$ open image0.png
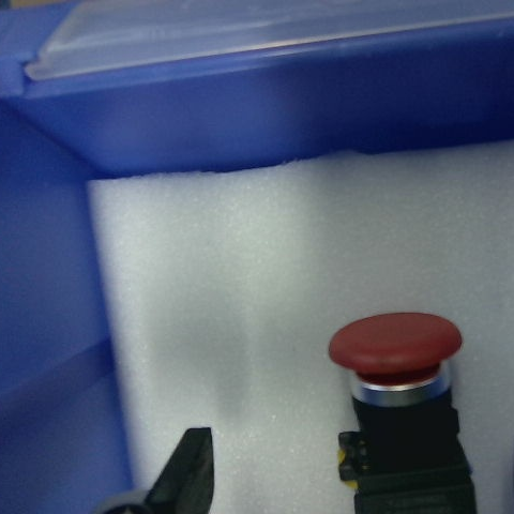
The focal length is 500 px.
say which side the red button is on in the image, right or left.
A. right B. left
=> A. right
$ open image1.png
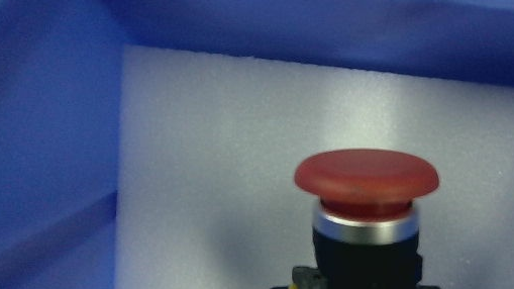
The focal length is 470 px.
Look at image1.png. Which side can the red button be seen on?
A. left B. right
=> B. right
